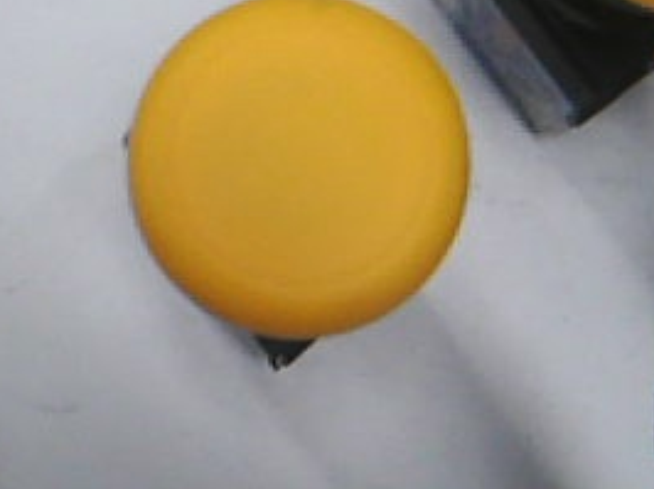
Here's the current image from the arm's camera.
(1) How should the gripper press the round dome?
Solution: Straight down on its center.
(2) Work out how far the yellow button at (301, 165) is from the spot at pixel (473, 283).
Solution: 8.3 centimeters.
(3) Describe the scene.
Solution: A large, round yellow dome sits on a dark base, seen from above on a pale, whitish surface. Part of another dark, boxy object with a shiny side shows in the top right corner. The image is somewhat blurry, with soft shadows on the surface.
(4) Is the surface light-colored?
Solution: Yes, it's whitish.
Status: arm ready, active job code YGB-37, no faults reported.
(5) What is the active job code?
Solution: The active job code is YGB-37.
